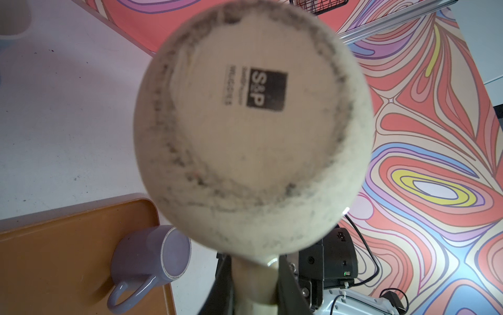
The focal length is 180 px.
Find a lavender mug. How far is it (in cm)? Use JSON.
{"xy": [151, 258], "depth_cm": 25.3}
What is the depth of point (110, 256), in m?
0.269
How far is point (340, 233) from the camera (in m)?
0.237
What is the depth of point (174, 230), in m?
0.293
